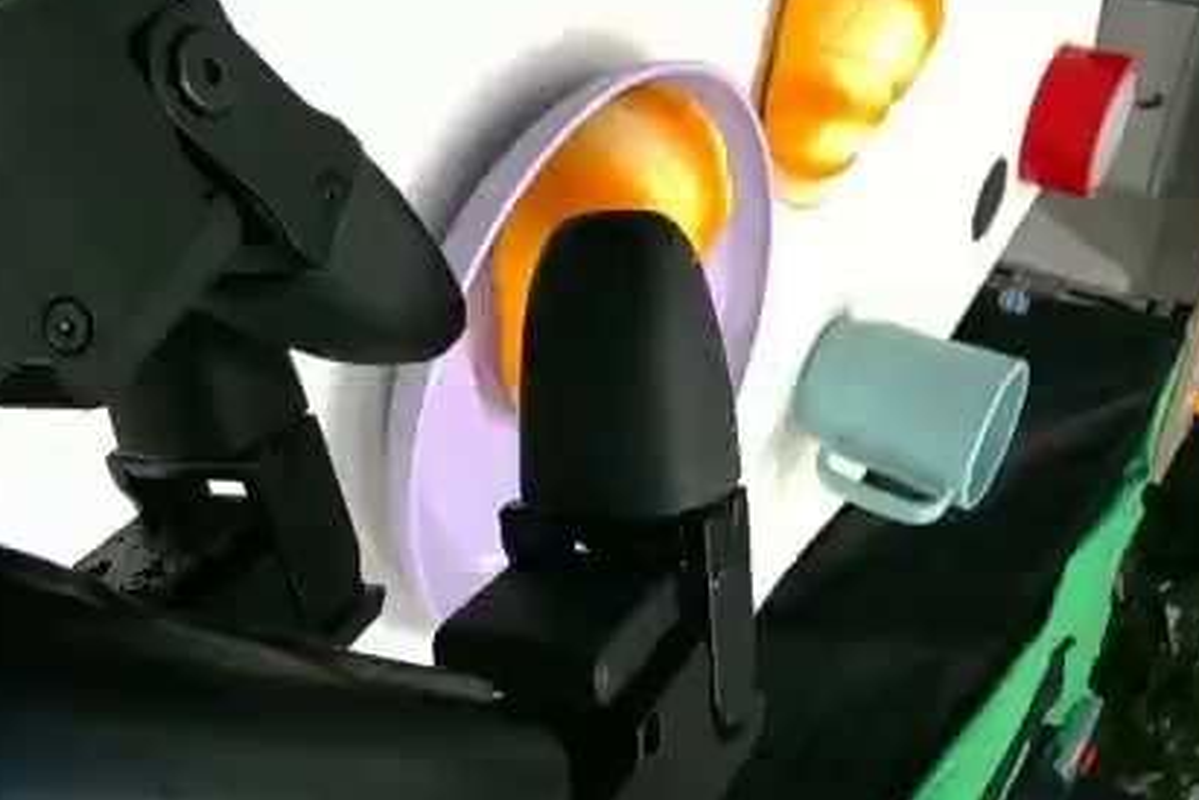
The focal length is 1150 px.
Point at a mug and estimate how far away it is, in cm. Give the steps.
Location: (914, 413)
Edge pixels: (876, 513), (927, 336)
Apparent size = sqrt((927 - 876)^2 + (513 - 336)^2) = 184 px
Real size ≈ 9.3 cm
Depth = focal length * real size / apparent size = 1150 * 9.3 / 184 = 58.1 cm
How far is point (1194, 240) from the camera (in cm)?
197.9
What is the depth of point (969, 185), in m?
0.703
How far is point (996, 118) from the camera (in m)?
0.697
